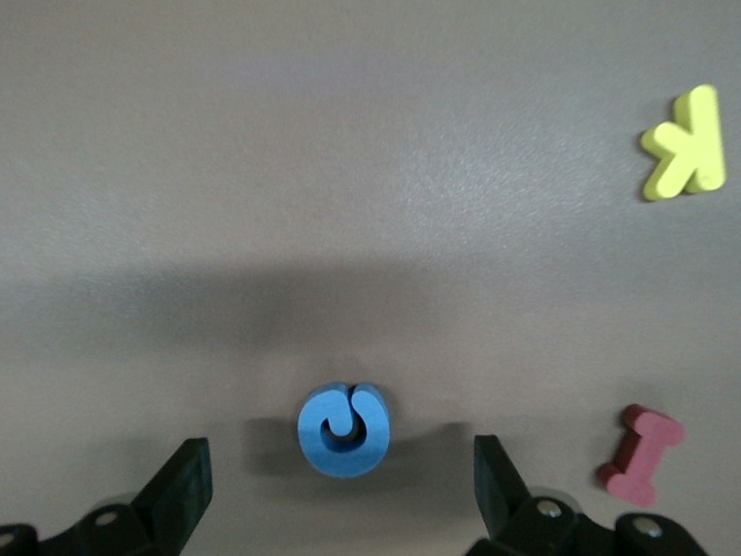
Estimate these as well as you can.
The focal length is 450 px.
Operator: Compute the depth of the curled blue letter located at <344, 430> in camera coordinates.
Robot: approx. 0.150 meters
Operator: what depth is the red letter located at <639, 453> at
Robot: approx. 0.151 meters
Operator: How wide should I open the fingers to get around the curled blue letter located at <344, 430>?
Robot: approx. 0.031 meters
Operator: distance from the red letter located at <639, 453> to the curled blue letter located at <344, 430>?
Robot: approx. 0.101 meters
